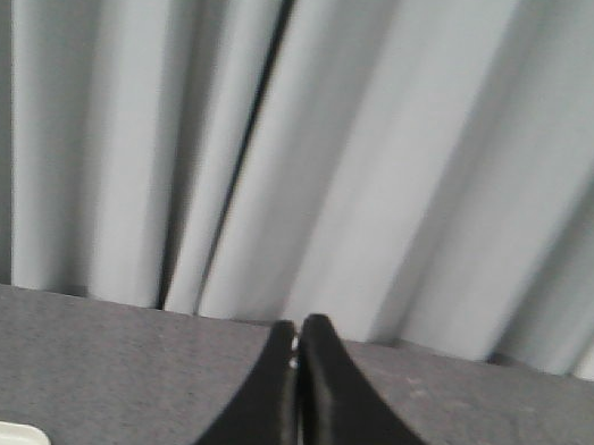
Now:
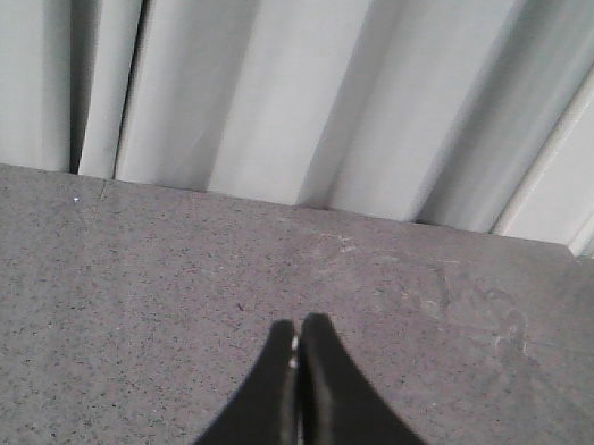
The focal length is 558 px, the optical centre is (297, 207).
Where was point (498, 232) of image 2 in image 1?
[577, 374]
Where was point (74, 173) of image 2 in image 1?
[161, 309]
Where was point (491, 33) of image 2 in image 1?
[557, 189]
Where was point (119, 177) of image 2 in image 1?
[201, 313]
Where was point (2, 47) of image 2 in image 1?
[107, 204]
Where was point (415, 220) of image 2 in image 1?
[487, 360]
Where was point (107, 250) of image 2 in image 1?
[184, 392]
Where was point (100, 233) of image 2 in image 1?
[179, 373]
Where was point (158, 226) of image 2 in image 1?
[232, 365]
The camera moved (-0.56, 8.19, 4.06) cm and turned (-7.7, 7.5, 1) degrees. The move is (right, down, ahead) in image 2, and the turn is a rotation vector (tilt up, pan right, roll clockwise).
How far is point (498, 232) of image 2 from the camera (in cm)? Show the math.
Match in image 1: (577, 374)
Lens distortion: small
With the camera's turn undone = (577, 374) rotated by (7.7, -7.5, -1) degrees = (486, 284)
Parallax in y = 284 − 232 = 52 px
Pixels from centre = 284 − 207 = 77 px
Depth = (focal length × move down − pixels from centre × move ahead) / parallax = (558 × 8.19 − 77 × 4.06) / 52 = (4570.02 − 312.62) / 52 = 4257.4 / 52 = 81.9 cm
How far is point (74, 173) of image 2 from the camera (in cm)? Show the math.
Match in image 1: (161, 309)
Lens distortion: small
With the camera's turn undone = (161, 309) rotated by (7.7, -7.5, -1) degrees = (85, 238)
Parallax in y = 238 − 173 = 65 px
Pixels from centre = 238 − 207 = 31 px
Depth = (focal length × move down − pixels from centre × move ahead) / parallax = (558 × 8.19 − 31 × 4.06) / 65 = (4570.02 − 125.86) / 65 = 4444.16 / 65 = 68.4 cm
